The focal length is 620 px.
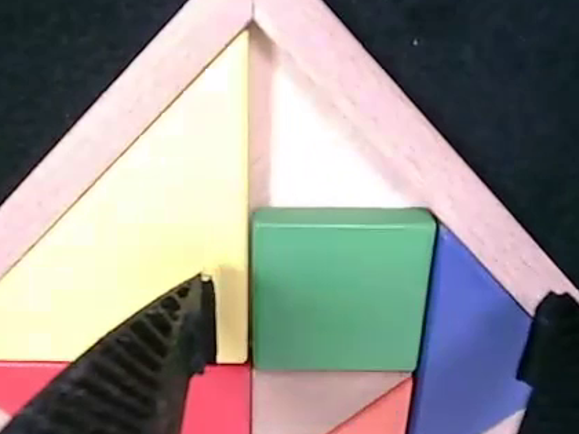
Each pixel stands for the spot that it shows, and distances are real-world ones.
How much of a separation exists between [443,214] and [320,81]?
0.126ft

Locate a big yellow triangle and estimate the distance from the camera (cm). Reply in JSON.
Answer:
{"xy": [149, 251], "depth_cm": 13.2}

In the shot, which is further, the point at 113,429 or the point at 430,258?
the point at 430,258

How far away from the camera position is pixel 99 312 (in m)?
0.138

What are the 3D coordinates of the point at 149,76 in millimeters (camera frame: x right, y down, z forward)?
(-27, -27, 118)

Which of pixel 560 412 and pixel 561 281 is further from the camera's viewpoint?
pixel 561 281

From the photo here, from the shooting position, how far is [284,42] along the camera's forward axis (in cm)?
11.7

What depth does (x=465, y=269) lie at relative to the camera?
0.135 meters

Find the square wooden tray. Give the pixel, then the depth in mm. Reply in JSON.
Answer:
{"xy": [382, 86], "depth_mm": 121}

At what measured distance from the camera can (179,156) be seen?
0.124 m

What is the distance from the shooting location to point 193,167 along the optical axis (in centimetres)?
12.5

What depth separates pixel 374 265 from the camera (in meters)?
0.133

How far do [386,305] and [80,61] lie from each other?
3.18 inches

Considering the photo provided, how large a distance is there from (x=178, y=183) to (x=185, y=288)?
21 millimetres

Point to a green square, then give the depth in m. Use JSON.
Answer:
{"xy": [341, 290], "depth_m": 0.135}

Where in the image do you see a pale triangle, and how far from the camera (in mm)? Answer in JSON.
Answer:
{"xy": [313, 156], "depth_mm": 129}

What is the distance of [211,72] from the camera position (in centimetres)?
11.8

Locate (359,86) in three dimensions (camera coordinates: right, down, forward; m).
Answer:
(0.013, -0.025, 0.121)

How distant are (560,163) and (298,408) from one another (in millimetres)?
81

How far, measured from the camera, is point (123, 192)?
127 mm
